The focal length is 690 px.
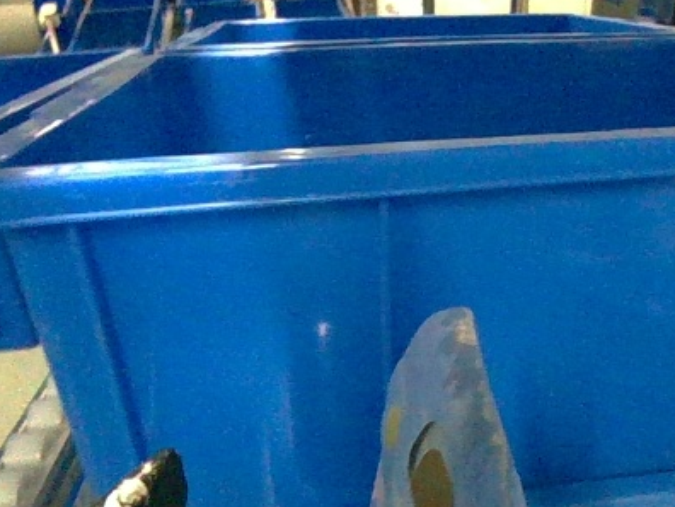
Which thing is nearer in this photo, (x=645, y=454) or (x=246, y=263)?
(x=246, y=263)

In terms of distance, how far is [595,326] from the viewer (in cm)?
26.0

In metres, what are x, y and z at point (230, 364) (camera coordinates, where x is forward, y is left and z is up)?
(0.257, 0.039, -0.041)

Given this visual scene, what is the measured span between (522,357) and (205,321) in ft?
0.396

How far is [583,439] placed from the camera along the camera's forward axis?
0.282 metres

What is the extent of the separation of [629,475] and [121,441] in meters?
0.218

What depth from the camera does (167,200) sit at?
0.734 feet

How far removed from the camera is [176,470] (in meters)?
0.097

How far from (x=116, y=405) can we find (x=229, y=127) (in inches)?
13.80

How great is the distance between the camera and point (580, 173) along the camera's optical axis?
0.225m

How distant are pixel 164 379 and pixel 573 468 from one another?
0.581 ft

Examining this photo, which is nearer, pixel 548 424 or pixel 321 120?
pixel 548 424

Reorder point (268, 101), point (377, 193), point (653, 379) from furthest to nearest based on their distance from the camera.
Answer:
point (268, 101) > point (653, 379) > point (377, 193)

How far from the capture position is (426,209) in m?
0.234

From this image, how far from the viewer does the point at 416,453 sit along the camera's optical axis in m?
0.151

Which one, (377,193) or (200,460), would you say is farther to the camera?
(200,460)

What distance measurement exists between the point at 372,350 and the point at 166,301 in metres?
0.075

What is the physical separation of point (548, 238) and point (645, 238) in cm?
3.9

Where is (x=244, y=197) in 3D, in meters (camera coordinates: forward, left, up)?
(0.223, 0.029, 0.017)

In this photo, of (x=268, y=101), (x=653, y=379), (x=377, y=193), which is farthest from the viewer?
(x=268, y=101)

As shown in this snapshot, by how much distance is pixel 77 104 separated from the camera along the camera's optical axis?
354 millimetres

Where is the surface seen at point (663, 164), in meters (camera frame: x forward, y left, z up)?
(0.227, -0.111, 0.031)

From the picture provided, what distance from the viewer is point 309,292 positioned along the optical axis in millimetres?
245
